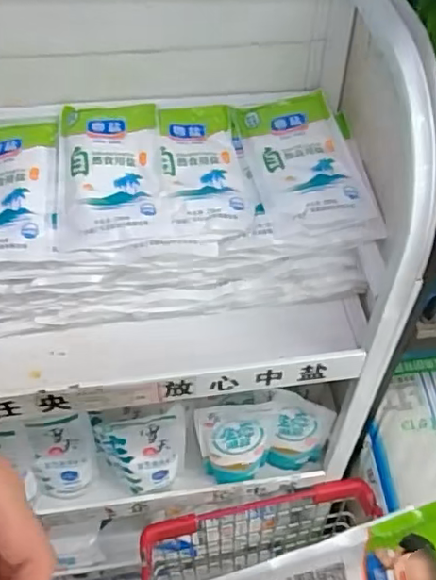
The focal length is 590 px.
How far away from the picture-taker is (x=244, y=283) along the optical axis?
64.1cm

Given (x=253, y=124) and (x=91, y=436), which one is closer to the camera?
(x=253, y=124)

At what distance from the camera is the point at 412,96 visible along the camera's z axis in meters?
0.516

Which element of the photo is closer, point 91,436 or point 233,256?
point 233,256

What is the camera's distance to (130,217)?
583 millimetres

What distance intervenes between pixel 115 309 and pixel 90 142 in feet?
0.587

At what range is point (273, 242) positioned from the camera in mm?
600

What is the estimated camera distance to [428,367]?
1.065 m

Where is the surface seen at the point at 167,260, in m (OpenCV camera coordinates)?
(-0.050, -0.029, 0.594)

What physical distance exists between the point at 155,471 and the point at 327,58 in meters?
0.572

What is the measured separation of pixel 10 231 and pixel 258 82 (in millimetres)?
326

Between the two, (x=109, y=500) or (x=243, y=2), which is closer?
(x=243, y=2)

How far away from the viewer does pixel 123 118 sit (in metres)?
0.643

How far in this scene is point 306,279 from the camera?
635 mm

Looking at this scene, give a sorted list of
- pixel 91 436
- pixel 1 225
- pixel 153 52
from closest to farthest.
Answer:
pixel 1 225, pixel 153 52, pixel 91 436

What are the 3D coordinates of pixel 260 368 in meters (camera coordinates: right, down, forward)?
(0.045, 0.081, 0.609)

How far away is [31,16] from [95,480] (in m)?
0.622

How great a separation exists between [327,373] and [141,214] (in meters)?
0.260

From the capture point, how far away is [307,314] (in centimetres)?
66.9

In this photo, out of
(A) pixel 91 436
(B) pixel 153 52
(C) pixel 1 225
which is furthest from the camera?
(A) pixel 91 436

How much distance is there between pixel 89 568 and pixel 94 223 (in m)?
0.753

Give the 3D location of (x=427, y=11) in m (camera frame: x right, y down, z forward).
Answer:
(0.234, -0.310, 0.642)

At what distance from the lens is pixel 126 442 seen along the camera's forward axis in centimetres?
77.3
